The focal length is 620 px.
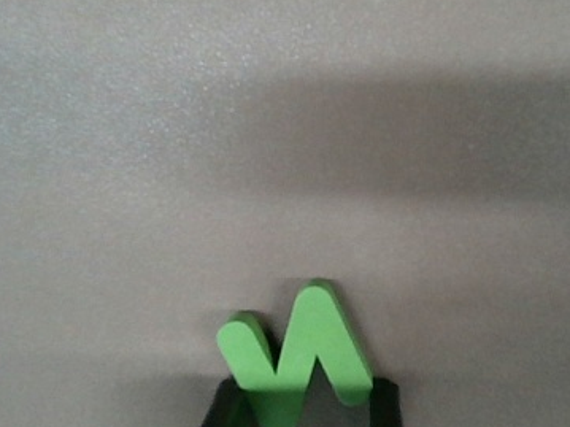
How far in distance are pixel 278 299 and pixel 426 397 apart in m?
0.045

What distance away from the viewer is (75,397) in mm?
167

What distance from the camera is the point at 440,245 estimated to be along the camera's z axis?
0.483ft

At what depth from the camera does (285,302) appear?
0.155m

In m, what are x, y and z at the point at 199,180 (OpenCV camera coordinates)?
(-0.020, -0.008, 0.153)

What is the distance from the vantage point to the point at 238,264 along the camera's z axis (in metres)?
0.155

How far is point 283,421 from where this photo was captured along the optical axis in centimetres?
15.2

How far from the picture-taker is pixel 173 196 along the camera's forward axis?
0.505 feet

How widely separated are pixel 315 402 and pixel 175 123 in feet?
0.257

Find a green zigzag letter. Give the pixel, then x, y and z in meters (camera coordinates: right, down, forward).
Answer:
(296,353), at (0.003, 0.033, 0.148)

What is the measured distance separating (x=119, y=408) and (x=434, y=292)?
8.7cm

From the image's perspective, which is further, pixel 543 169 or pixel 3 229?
pixel 3 229

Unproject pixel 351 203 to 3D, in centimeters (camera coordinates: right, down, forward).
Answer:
(1.6, -0.2, 14.8)

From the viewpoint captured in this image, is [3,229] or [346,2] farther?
[3,229]

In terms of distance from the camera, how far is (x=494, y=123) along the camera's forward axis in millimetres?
141

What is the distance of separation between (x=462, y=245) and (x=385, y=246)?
19 mm

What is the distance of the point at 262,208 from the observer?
5.97 inches
